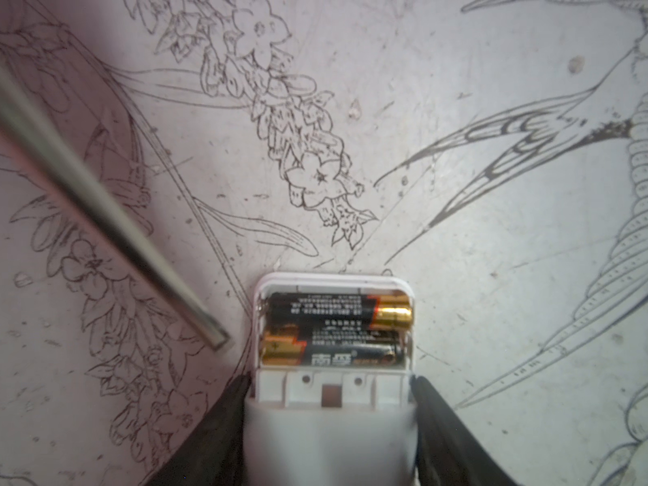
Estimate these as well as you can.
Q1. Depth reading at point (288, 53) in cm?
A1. approximately 9.4 cm

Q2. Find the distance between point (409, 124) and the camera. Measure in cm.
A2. approximately 9.3 cm

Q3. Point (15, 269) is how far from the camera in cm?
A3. approximately 10.1 cm

